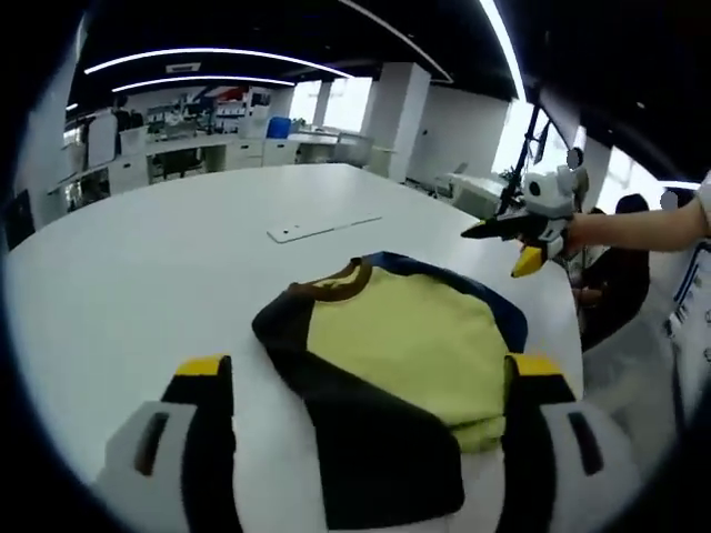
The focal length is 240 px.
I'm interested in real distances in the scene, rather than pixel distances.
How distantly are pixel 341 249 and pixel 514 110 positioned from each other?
5.33m

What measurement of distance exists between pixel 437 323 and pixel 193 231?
45.8 cm

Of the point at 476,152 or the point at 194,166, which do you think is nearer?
the point at 194,166

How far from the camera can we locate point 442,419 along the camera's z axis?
17.5 cm

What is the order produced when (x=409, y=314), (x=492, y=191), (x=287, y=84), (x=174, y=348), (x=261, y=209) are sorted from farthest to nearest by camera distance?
(x=287, y=84) → (x=492, y=191) → (x=261, y=209) → (x=409, y=314) → (x=174, y=348)

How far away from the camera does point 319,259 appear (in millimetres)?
383

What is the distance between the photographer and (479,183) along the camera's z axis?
234.1 centimetres

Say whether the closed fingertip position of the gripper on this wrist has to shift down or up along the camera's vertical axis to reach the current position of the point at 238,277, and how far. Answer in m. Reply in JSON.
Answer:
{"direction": "up", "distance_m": 0.029}

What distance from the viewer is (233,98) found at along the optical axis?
4.39 metres

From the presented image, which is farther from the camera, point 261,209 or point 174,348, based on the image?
point 261,209

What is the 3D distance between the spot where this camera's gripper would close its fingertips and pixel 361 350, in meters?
0.12

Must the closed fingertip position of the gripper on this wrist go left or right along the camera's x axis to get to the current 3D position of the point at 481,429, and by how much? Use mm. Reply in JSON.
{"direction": "right", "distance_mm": 109}

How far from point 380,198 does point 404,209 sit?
0.10 meters

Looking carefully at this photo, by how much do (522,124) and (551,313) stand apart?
505.0 centimetres

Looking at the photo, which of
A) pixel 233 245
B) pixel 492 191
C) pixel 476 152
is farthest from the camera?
pixel 476 152

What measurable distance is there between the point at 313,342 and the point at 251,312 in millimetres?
87

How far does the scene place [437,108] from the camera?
435.6 cm

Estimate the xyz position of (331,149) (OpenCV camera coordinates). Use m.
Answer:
(-0.448, -1.488, 2.830)

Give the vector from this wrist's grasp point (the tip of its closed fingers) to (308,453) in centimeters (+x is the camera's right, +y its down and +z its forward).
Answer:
(-4.4, 10.4, 1.4)

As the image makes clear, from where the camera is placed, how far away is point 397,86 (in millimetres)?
3591

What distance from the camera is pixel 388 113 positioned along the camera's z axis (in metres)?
3.94

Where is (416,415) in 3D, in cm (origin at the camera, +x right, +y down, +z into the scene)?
(4.2, 12.9, 16.3)

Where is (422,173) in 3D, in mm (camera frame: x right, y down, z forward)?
(1328, -2053, 5084)

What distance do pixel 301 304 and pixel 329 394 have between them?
5.52 inches

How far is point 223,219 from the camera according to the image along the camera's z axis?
43.0cm

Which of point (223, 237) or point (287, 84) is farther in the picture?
point (287, 84)

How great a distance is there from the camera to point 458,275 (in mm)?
345
